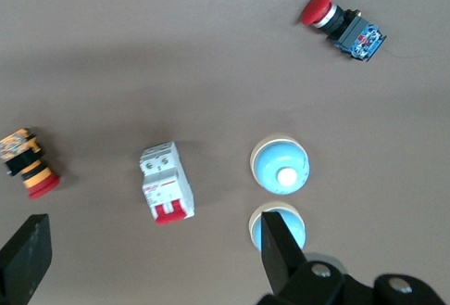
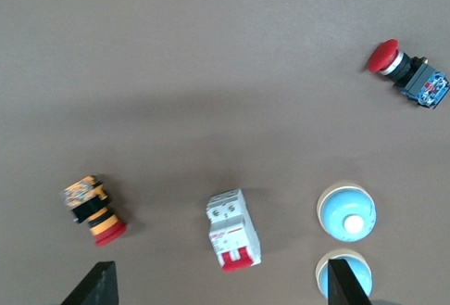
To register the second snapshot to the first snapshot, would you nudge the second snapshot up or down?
Up
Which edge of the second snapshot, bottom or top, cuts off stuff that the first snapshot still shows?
Bottom
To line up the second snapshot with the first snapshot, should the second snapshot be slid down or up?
Up
